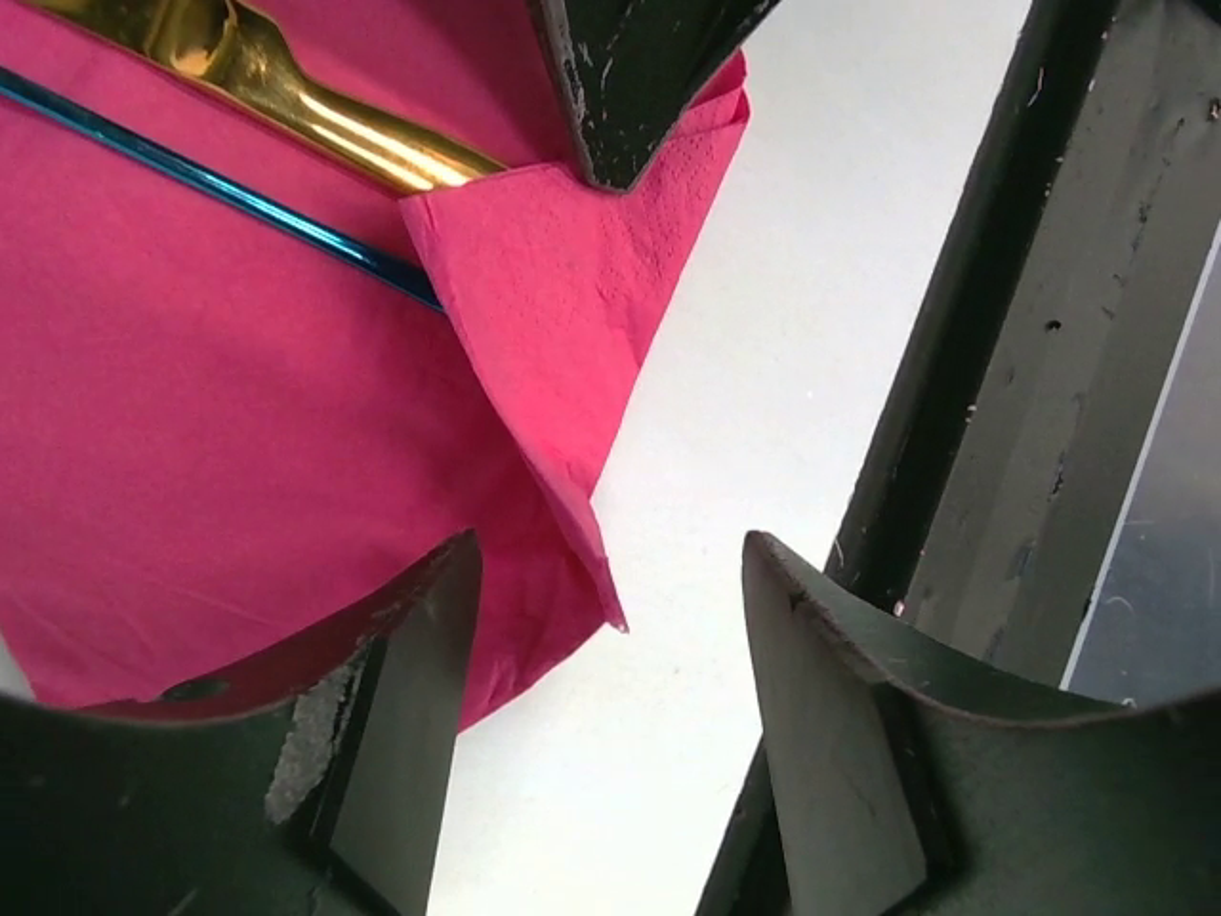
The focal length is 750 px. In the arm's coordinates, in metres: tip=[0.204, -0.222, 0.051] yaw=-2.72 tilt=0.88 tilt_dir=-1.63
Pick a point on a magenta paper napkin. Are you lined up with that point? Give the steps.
Magenta paper napkin: at (231, 422)
Where the gripper would land if lowered straight down: (529, 517)
Error right in the image ≈ -0.064 m
Error up in the image ≈ 0.025 m
Image right, in the arm's axes = (cos(yaw), sin(yaw)) = (cos(-2.72), sin(-2.72)) = (-0.912, -0.409)
Image up, in the arm's axes = (-sin(yaw), cos(yaw)) = (0.409, -0.912)
Move = error right * image right + error up * image up = -0.064 * (-0.912, -0.409) + 0.025 * (0.409, -0.912) = (0.069, 0.003) m
Target = tip + move = (0.204, -0.222) + (0.069, 0.003) = (0.273, -0.219) m
Length of the move = sqrt(0.069^2 + 0.003^2) = 0.069 m
Lined up (within 0.02 m)? 0.069 >= 0.02, so no
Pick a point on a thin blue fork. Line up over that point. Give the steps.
Thin blue fork: at (212, 182)
Where the gripper would land if lowered straight down: (529, 517)
Error right in the image ≈ -0.065 m
Error up in the image ≈ 0.072 m
Image right, in the arm's axes = (cos(yaw), sin(yaw)) = (cos(-2.72), sin(-2.72)) = (-0.912, -0.409)
Image up, in the arm's axes = (-sin(yaw), cos(yaw)) = (0.409, -0.912)
Move = error right * image right + error up * image up = -0.065 * (-0.912, -0.409) + 0.072 * (0.409, -0.912) = (0.089, -0.039) m
Target = tip + move = (0.204, -0.222) + (0.089, -0.039) = (0.293, -0.261) m
Length of the move = sqrt(0.089^2 + (-0.039)^2) = 0.097 m
Lined up before moving (within 0.02 m)? 0.097 >= 0.02, so no
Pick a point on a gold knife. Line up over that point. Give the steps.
Gold knife: at (289, 86)
Where the gripper would land if lowered straight down: (529, 517)
Error right in the image ≈ -0.051 m
Error up in the image ≈ 0.092 m
Image right, in the arm's axes = (cos(yaw), sin(yaw)) = (cos(-2.72), sin(-2.72)) = (-0.912, -0.409)
Image up, in the arm's axes = (-sin(yaw), cos(yaw)) = (0.409, -0.912)
Move = error right * image right + error up * image up = -0.051 * (-0.912, -0.409) + 0.092 * (0.409, -0.912) = (0.084, -0.063) m
Target = tip + move = (0.204, -0.222) + (0.084, -0.063) = (0.288, -0.285) m
Length of the move = sqrt(0.084^2 + (-0.063)^2) = 0.105 m
Lined up before moving (within 0.02 m)? 0.105 >= 0.02, so no
